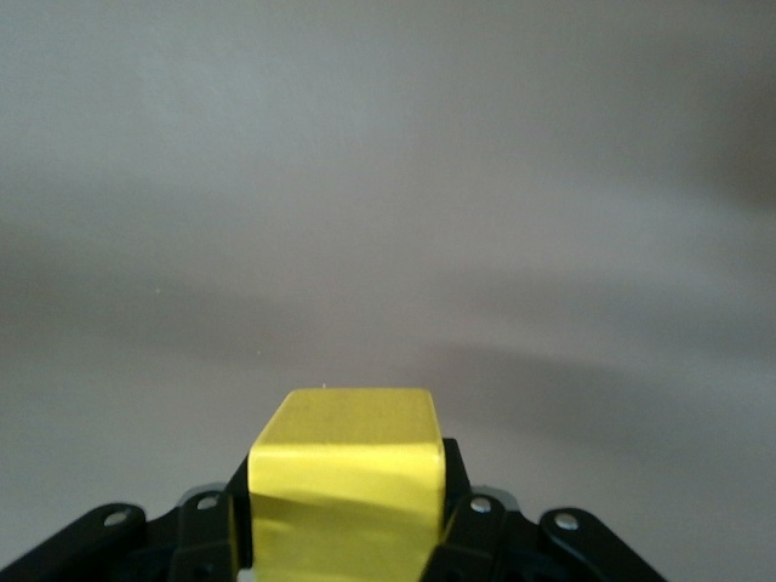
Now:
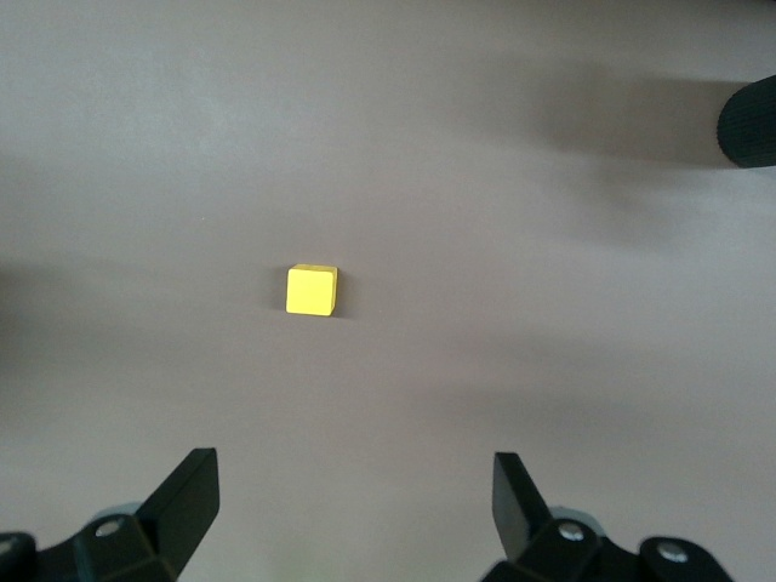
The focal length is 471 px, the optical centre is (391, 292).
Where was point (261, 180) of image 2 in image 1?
[241, 235]
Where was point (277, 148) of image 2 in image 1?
[266, 186]
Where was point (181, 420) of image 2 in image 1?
hidden
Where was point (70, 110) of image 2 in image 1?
out of view
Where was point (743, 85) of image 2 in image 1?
out of view
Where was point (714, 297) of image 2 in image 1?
out of view
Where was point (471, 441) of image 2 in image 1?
out of view
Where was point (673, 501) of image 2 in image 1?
out of view
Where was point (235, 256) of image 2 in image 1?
[203, 347]
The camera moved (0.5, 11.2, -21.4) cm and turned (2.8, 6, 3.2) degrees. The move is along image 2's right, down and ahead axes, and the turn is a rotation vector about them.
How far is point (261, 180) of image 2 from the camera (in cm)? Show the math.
Same point in image 1: (241, 235)
Lens distortion: small
Without the rotation = (241, 235) rotated by (-2.8, -6, -3.2) degrees = (183, 267)
Shift in y = 267 - 180 = 87 px
Pixels from centre = 267 - 292 = -25 px
Depth = (focal length * move down - pixels from centre * move ahead) / shift = (471 * 11.2 - (-25) * (-21.4)) / 87 = (5275.2 - 535) / 87 = 4740.2 / 87 = 54.5 cm
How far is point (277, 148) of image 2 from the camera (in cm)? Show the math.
Same point in image 1: (266, 186)
Lens distortion: small
Without the rotation = (266, 186) rotated by (-2.8, -6, -3.2) degrees = (208, 215)
Shift in x = 208 - 277 = -69 px
Pixels from centre = 208 - 391 = -183 px
Depth = (focal length * move right - pixels from centre * move ahead) / shift = (471 * 0.5 - (-183) * (-21.4)) / (-69) = (235.5 - 3916.2) / (-69) = -3680.7 / (-69) = 53.3 cm
